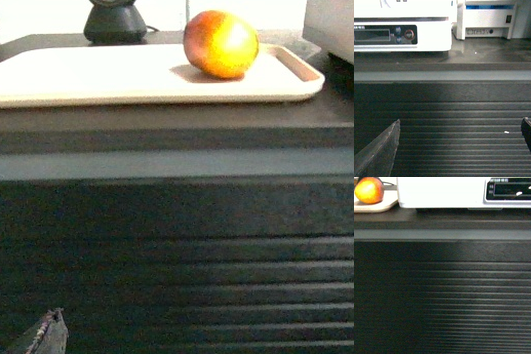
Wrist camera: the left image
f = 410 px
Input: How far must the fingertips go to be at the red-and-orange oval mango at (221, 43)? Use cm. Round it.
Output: 32 centimetres from the fingertips.
